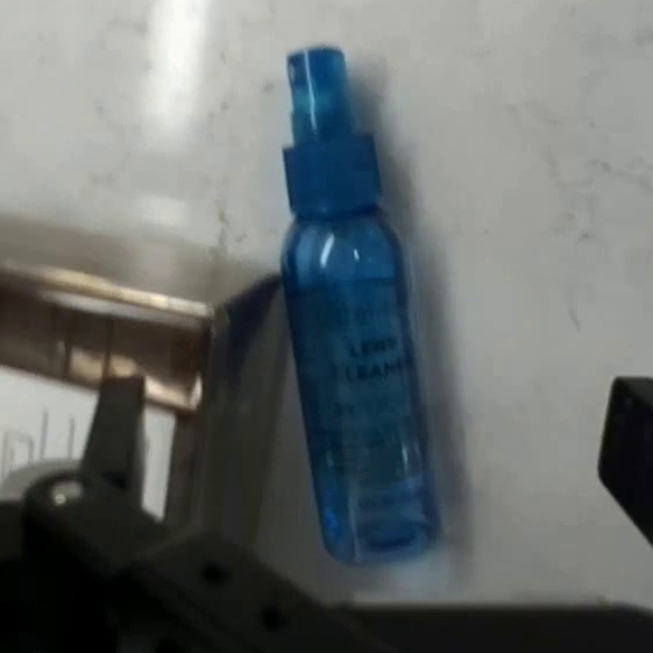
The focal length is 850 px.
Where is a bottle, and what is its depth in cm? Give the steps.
Position in the image: (341, 248)
Edges: (313, 48), (382, 560)
Apparent size = √((382 − 313)² + (560 − 48)²) = 517 px
True size ≈ 13.1 cm
Distance = focal length × true size ÷ apparent size = 850 × 13.1 ÷ 517 = 21.5 cm
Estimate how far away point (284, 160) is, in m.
0.212
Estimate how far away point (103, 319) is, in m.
0.179
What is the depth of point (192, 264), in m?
0.231
